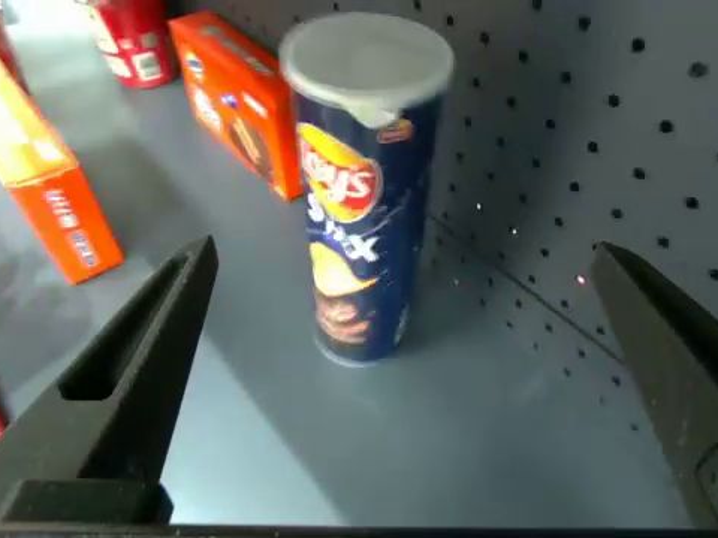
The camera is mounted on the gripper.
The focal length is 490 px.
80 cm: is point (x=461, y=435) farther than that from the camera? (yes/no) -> No.
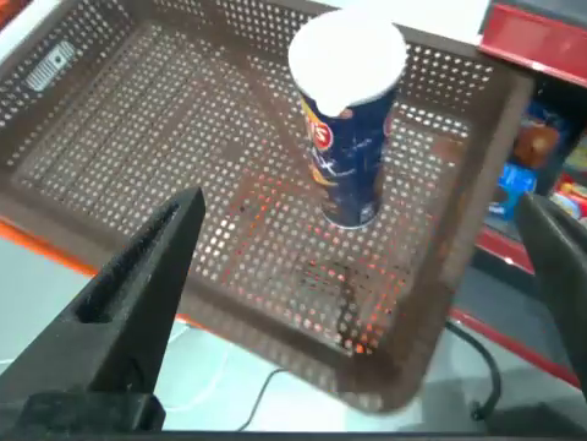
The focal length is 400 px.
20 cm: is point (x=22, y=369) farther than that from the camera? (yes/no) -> No.
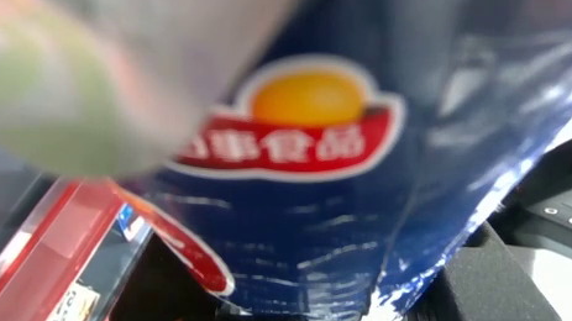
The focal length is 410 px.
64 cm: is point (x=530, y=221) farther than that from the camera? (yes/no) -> No.
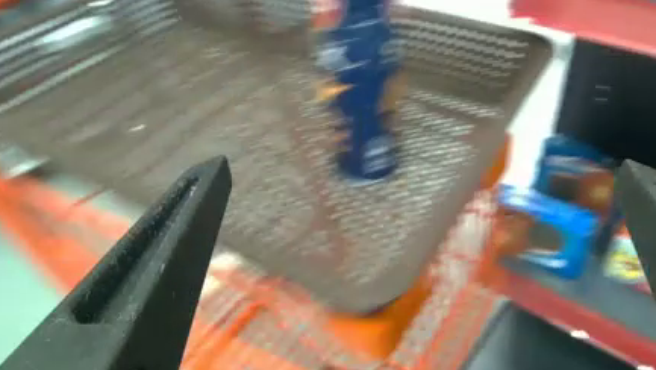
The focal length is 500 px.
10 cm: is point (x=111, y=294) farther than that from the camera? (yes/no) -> No.
